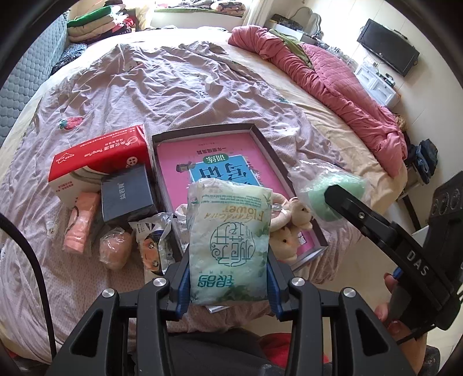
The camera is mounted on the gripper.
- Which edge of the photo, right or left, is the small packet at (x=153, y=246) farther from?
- right
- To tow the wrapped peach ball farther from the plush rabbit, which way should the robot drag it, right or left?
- left
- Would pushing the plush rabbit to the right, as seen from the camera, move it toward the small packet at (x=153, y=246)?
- no
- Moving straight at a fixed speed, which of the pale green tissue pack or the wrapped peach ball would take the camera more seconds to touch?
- the wrapped peach ball
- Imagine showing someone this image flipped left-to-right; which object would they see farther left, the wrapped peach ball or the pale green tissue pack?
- the pale green tissue pack
